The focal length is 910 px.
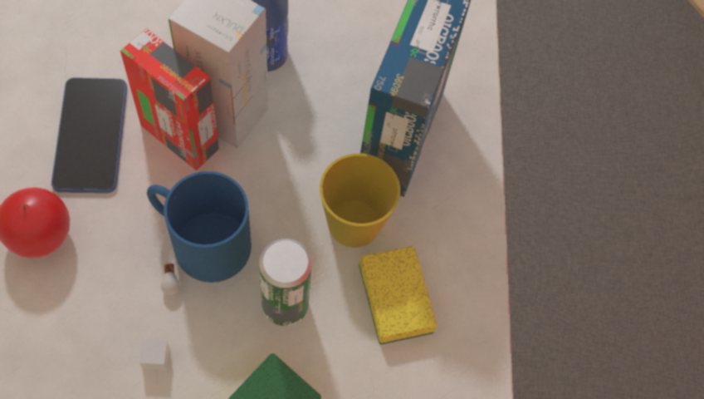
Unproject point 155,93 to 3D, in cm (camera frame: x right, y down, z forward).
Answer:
(-21.6, -11.6, 100.3)

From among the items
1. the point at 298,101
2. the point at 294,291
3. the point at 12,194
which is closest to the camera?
the point at 294,291

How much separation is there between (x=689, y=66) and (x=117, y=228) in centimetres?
139.0

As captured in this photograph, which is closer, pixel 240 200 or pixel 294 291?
pixel 294 291

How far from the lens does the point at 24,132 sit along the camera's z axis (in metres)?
1.112

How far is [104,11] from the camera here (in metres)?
1.196

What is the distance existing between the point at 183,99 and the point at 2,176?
27.9 cm

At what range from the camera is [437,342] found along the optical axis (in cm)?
103.4

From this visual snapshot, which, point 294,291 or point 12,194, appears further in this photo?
point 12,194

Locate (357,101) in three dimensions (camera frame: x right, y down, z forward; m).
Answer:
(0.007, -0.124, 1.163)

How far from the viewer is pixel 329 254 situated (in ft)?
3.512

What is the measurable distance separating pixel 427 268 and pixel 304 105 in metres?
0.262

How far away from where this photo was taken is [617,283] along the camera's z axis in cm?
174.3

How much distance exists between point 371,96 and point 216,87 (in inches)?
7.46

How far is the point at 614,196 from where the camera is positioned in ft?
5.984

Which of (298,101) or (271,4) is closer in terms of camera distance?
(271,4)

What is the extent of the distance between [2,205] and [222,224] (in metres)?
0.243

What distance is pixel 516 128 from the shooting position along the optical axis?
1.876m

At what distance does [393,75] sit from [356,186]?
0.183 meters

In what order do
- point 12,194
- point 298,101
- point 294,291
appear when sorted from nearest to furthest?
point 294,291, point 12,194, point 298,101

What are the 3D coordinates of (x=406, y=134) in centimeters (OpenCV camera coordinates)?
(5.8, -7.0, 98.0)

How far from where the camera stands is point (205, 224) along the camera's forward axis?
1.072 metres

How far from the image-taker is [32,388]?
980 mm
